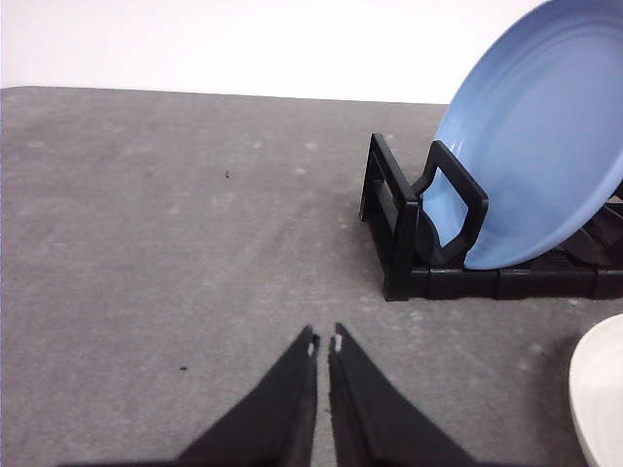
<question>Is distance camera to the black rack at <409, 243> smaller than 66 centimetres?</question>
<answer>yes</answer>
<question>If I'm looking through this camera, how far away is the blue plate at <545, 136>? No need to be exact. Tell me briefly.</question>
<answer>The blue plate at <545, 136> sits about 31 centimetres away.</answer>
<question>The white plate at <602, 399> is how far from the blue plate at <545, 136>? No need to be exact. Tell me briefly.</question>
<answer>About 17 centimetres, straight-line.</answer>
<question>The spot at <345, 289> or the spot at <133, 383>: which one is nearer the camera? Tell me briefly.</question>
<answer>The spot at <133, 383> sits closer.</answer>
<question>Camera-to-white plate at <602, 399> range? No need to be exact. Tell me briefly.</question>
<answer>Close to 24 centimetres.</answer>
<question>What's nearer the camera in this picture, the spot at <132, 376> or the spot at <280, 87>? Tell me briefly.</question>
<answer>The spot at <132, 376>, I think.</answer>
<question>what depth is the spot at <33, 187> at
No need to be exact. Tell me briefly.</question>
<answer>41 centimetres from the camera.</answer>
